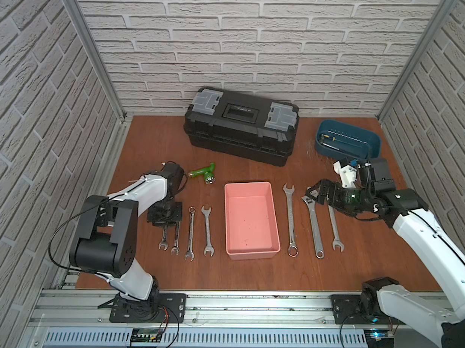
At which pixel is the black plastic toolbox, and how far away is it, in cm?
(218, 121), 97.2 cm
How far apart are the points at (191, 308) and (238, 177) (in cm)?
44.6
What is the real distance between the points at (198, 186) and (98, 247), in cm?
55.1
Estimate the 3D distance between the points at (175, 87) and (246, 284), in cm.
79.4
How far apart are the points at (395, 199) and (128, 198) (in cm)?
53.1
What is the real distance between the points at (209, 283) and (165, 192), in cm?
33.4
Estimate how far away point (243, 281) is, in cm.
80.6
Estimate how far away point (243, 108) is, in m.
1.01
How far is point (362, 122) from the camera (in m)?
1.22
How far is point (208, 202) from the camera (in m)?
0.97
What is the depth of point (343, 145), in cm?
113.2
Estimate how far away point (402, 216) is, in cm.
52.6
